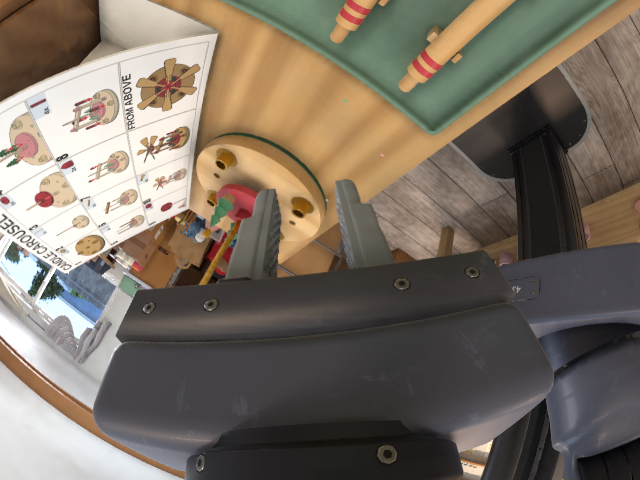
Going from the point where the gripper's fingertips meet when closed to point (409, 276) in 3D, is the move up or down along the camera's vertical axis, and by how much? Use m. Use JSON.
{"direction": "down", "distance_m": 0.032}

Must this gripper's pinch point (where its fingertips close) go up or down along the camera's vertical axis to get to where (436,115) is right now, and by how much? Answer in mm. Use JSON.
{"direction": "up", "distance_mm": 80}

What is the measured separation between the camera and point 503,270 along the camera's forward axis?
291mm

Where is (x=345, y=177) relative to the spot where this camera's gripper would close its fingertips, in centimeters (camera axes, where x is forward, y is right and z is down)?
(16.8, 3.7, -5.0)

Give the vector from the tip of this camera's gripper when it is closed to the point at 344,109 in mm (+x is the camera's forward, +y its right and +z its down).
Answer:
(89, 30, -99)

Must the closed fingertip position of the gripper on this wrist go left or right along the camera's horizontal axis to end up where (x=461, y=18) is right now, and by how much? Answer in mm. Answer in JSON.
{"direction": "right", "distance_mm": 91}

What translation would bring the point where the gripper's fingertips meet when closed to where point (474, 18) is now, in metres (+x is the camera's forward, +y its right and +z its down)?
(-0.046, 0.097, -0.105)

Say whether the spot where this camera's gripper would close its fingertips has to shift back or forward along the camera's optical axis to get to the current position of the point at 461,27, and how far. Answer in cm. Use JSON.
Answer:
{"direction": "back", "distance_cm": 3.7}

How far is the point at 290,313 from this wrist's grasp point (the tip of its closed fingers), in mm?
102

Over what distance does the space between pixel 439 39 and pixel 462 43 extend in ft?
0.049

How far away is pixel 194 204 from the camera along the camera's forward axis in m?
0.553

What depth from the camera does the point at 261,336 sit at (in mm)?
64

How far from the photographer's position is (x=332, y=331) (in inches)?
2.54

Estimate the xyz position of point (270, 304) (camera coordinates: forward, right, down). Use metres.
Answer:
(0.071, -0.012, 0.016)

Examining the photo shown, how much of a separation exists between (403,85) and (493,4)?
0.088 m

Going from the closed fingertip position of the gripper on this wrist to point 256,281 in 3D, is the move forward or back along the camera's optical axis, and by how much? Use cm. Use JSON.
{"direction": "back", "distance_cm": 8.4}

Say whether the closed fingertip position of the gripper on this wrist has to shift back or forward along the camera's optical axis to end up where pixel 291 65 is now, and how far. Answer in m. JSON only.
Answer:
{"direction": "forward", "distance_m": 0.066}

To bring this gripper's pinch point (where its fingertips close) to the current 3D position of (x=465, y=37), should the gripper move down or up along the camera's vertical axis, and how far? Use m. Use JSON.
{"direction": "up", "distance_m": 0.099}

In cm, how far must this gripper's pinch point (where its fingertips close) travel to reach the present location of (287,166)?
17.3
